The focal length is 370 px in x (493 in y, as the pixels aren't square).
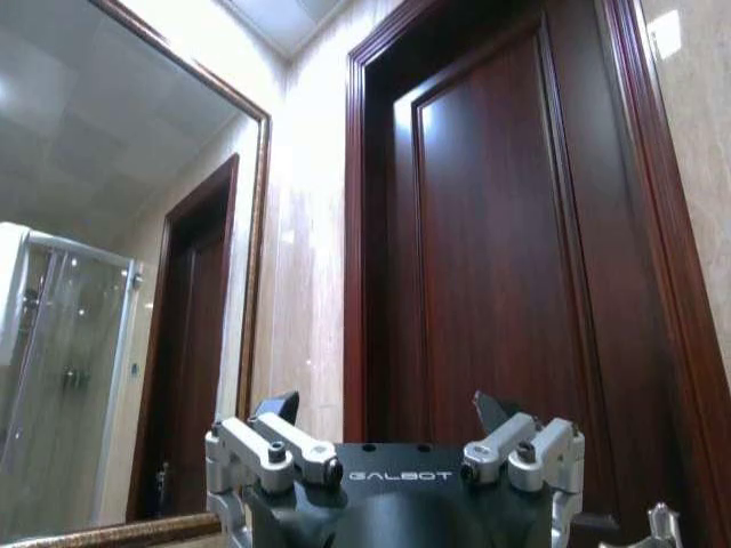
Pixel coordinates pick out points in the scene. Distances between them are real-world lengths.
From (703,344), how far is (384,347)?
0.61 m

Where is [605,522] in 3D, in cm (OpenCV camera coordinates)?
(38.6, 29.7, 60.1)

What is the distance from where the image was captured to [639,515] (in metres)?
0.58

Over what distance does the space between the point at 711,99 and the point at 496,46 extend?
0.46 meters

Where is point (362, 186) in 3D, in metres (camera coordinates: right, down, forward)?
(-0.018, -0.190, 1.011)

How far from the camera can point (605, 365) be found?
2.132ft

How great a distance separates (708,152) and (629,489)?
0.42 m

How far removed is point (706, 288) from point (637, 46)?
339 millimetres

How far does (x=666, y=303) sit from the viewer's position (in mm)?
555

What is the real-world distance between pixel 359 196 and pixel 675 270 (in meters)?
0.68

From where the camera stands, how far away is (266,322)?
112.5 cm

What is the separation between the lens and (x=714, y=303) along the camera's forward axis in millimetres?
532

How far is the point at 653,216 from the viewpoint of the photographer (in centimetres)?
58.5

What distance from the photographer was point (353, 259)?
0.97m

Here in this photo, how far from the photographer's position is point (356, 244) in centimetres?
97.4

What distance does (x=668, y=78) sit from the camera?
2.053 feet

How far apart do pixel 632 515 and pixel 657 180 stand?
402mm

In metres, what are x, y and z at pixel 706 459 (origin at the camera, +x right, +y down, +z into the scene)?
(0.451, 0.181, 0.495)
